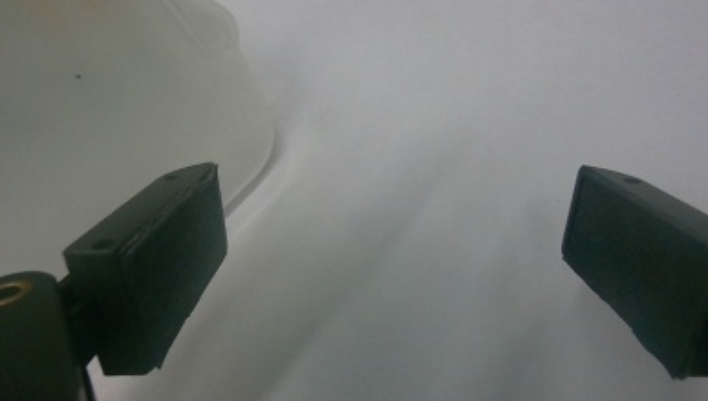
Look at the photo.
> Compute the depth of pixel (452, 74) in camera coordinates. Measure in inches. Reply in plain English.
In camera coordinates, pixel (452, 74) has a depth of 6.2 in.
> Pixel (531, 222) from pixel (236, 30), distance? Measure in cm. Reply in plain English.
Measured point to point, pixel (531, 222) and pixel (236, 30) are 16.6 cm apart.
